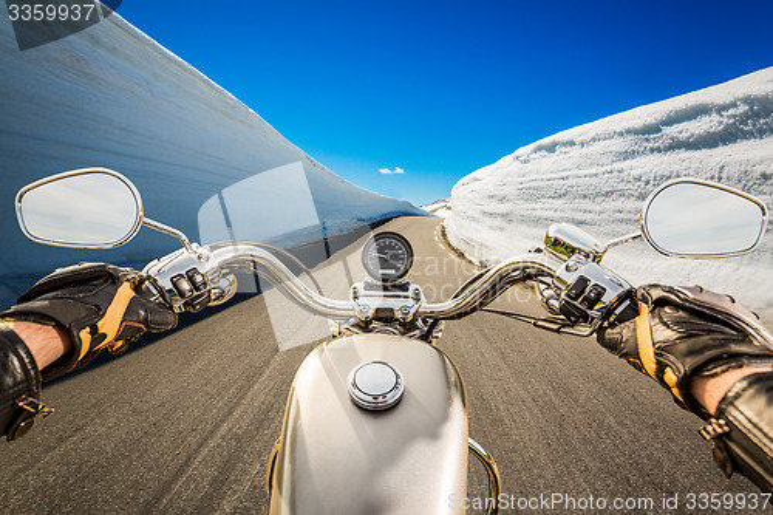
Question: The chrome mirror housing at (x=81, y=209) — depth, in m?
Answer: 0.384 meters.

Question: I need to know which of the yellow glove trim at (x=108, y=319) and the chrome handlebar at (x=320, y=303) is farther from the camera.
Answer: The chrome handlebar.

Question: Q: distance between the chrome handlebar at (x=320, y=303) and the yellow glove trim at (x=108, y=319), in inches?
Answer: 8.5 inches.

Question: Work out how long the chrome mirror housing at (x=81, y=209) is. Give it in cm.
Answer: 14.2 centimeters.

